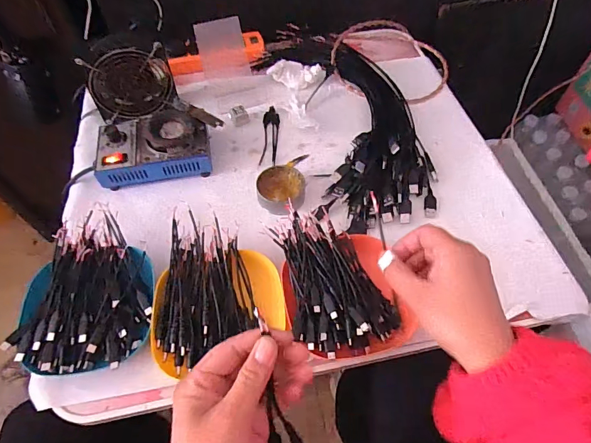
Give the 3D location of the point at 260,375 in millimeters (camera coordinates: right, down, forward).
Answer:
(-24, 106, 278)

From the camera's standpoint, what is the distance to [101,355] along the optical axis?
41.2cm

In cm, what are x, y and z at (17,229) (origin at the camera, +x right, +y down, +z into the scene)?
(-92.3, 2.6, 133.7)

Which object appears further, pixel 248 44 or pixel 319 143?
pixel 248 44

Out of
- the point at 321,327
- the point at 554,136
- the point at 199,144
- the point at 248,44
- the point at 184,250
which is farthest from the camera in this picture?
the point at 554,136

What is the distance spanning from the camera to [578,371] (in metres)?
0.262

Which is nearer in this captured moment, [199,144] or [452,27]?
[199,144]

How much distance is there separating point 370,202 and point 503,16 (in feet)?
1.730

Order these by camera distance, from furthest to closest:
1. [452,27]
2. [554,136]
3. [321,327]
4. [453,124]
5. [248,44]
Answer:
[554,136]
[452,27]
[248,44]
[453,124]
[321,327]

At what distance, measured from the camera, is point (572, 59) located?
916 millimetres

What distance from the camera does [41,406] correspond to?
40.2 cm

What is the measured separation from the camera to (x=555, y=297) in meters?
0.455

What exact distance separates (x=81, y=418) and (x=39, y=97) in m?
0.557

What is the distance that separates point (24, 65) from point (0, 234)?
850 mm

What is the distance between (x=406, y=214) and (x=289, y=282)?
0.596 ft

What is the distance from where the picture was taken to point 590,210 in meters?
0.881

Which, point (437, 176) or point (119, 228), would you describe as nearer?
point (119, 228)

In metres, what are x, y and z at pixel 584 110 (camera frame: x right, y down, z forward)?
(0.683, -0.263, 0.954)

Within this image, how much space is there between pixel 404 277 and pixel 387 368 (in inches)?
7.02

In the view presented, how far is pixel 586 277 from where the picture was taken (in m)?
0.791

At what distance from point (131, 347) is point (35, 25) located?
559 mm

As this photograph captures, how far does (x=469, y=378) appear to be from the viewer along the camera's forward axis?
0.293 meters

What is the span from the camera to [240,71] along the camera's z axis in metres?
0.678
